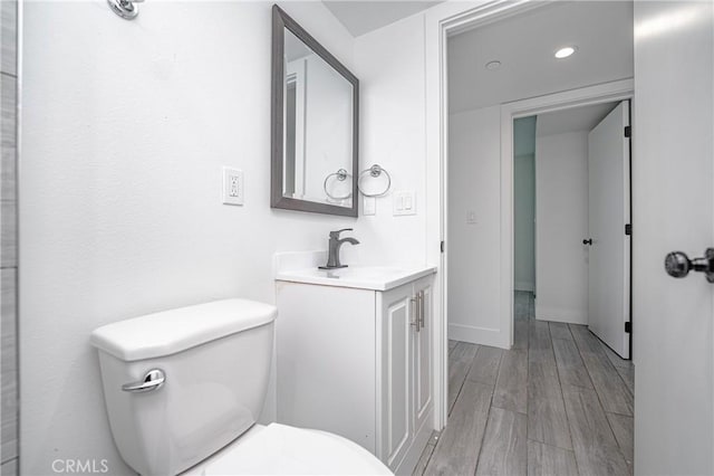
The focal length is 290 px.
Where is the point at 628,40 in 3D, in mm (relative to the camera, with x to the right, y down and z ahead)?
(1654, -1199, 1779)

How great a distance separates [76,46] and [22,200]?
1.26 ft

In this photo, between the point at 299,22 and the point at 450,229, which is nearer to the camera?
the point at 299,22

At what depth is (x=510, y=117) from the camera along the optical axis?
259 cm

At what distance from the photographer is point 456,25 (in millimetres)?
1484

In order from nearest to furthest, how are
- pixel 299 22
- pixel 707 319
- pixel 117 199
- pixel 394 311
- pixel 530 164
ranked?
1. pixel 707 319
2. pixel 117 199
3. pixel 394 311
4. pixel 299 22
5. pixel 530 164

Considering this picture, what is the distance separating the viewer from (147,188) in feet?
2.71

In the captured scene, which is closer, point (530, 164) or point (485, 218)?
point (485, 218)

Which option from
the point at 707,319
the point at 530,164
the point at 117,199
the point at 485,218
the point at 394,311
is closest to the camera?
the point at 707,319

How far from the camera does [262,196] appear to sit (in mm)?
1187

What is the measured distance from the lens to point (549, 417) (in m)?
1.53

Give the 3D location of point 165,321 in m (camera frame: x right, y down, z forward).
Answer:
(-0.49, 0.21, 0.74)

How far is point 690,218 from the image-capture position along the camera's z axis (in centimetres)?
69

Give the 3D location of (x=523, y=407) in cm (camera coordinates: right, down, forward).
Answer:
(93, 94, 162)

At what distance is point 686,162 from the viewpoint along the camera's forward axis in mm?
705

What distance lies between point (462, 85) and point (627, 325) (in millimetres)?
2255

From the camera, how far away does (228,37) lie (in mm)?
1052

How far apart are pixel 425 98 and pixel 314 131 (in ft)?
2.01

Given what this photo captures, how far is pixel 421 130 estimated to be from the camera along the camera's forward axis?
1543mm

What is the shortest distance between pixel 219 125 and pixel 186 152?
0.54ft

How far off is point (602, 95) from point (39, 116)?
3.19m

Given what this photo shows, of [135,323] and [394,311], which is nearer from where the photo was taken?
[135,323]

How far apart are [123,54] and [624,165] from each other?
123 inches
